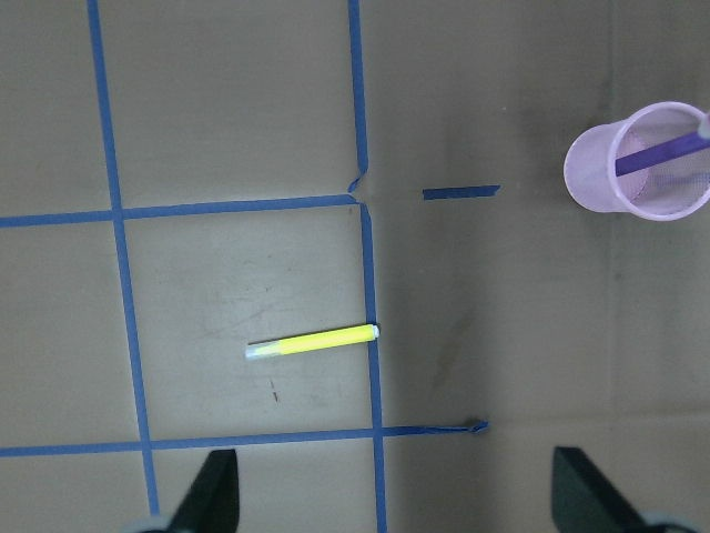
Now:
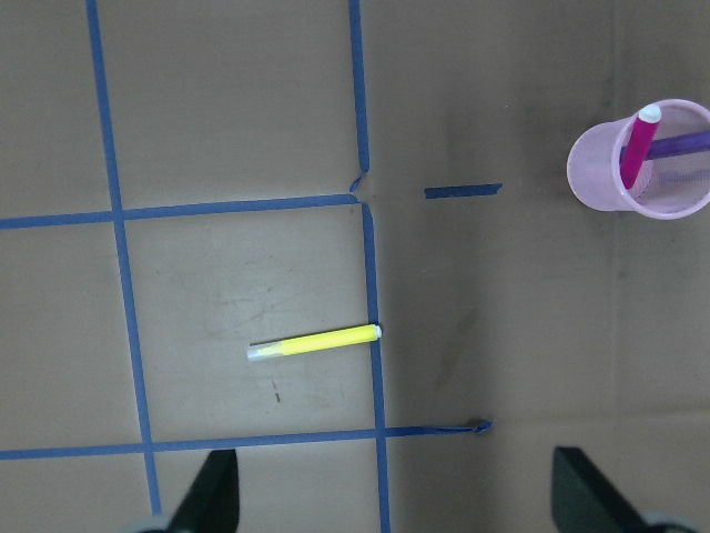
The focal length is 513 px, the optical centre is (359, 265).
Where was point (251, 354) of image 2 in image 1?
[249, 353]
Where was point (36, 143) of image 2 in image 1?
[36, 142]
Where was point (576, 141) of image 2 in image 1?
[573, 143]
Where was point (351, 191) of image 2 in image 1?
[349, 192]
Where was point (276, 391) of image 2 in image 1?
[274, 390]
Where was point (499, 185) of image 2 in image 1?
[497, 187]
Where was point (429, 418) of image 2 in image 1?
[427, 417]
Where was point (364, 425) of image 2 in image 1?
[361, 425]
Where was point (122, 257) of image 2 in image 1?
[122, 256]
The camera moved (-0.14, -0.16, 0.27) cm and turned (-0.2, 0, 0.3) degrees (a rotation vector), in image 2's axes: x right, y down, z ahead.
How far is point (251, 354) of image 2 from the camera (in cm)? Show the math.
Same point in image 1: (249, 353)
Lens distortion: small
Corrected for the turn = (249, 353) rotated by (0.2, 0, -0.3) degrees = (250, 352)
Parallax in y = 352 − 354 = -2 px, too small to triangulate
Estimated depth ≈ 51.2 cm
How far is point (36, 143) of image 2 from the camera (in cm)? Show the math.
Same point in image 1: (36, 142)
Lens distortion: small
Corrected for the turn = (36, 142) rotated by (0.2, 0, -0.3) degrees = (35, 142)
Parallax in x = 35 − 36 = -1 px, too small to triangulate
Estimated depth ≈ 48.4 cm
